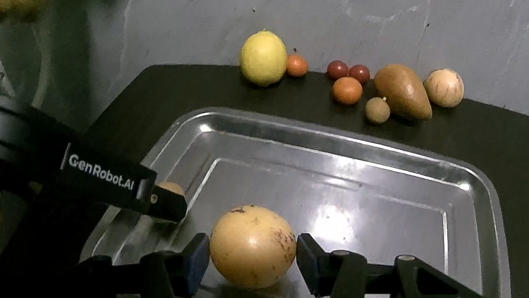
If I stand where the camera is, which way do I move my hand to go from the brown pear at (398, 83) to the tan round fruit at (253, 243), left or right? left
Suppose the gripper picks items starting from the bottom of the frame and working up. Which of the big yellow fruit at (264, 55) or the tan round fruit at (253, 243) does it pick first? the tan round fruit
Cutting away the image from the bottom up, is the tan round fruit at (253, 243) gone before the big yellow fruit at (264, 55)? yes
